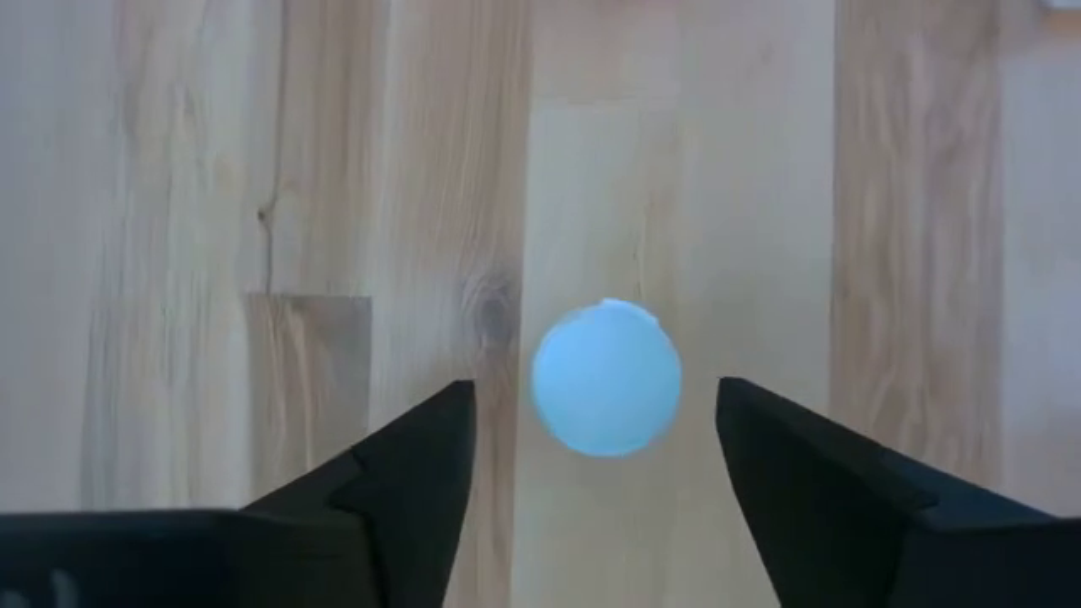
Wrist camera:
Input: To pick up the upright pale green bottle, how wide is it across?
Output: 2.6 centimetres
